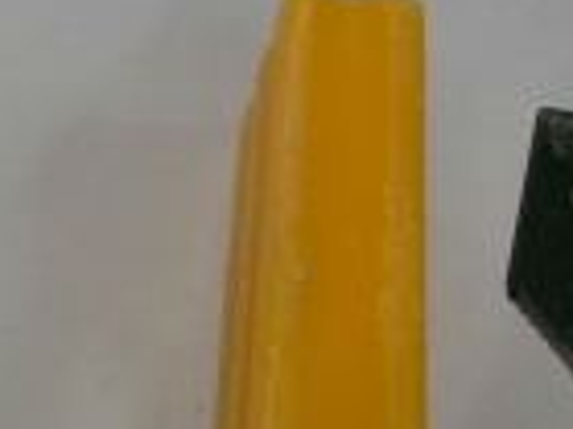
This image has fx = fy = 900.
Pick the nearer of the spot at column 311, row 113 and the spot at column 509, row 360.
spot at column 311, row 113
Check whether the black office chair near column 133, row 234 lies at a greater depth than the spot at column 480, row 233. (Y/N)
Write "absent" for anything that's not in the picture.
absent
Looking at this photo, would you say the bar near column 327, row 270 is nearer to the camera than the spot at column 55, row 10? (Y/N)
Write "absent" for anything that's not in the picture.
Y
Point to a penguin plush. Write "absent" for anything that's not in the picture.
absent
